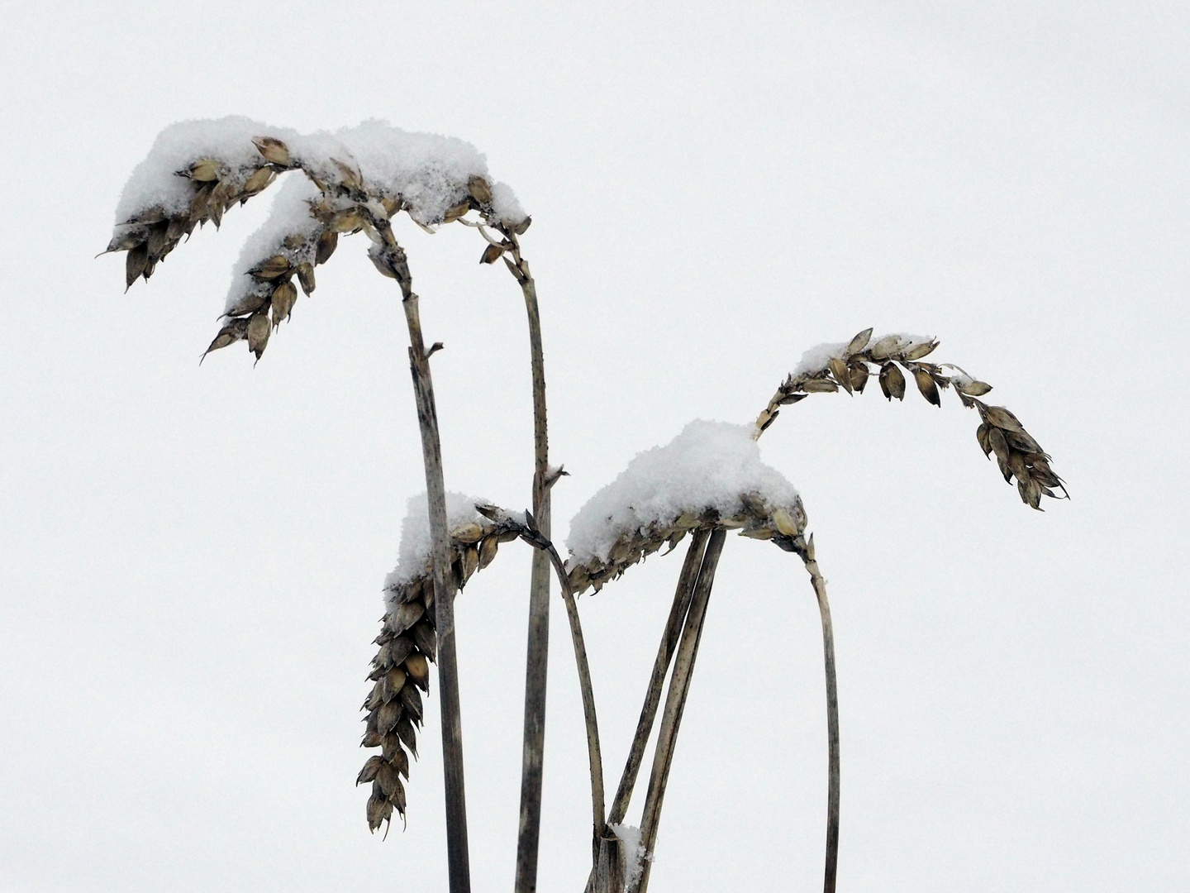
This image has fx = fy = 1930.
<question>Compute the depth of the plant stem located at <587, 701> in camera coordinates. Give it in cm. Roughly is fine. Leave out the unit.</question>
<answer>49</answer>
<question>How far is the clump of snow located at <316, 151> from where the picture was taken, in cm? Roughly is fine. Leave out the unit.</question>
<answer>45</answer>
<question>Judging from the image, how far is the thin dry stalk located at <659, 673> from point <234, 186>, in cm? Roughly is fine. Leave out the unit.</question>
<answer>17</answer>
<question>What's the z-distance of the thin dry stalk located at <659, 673> from the camera, in cm? Roughly is fine. Leave out the unit.</question>
<answer>50</answer>
<question>Could you estimate how far point <234, 186> is from the camera, in cm? Roughly is fine. Leave out the unit.</question>
<answer>44</answer>
<question>is point <683, 643> closer than 90cm to the camera
Write 1 for yes and 0 for no.</question>
<answer>1</answer>
<question>Depth estimate for point <699, 543>, please. Give it in cm. Roughly is fine. Leave out the unit.</question>
<answer>51</answer>
<question>How far back from the lens is point <677, 511>, in cm? Roughly is fine. Leave out the unit.</question>
<answer>49</answer>
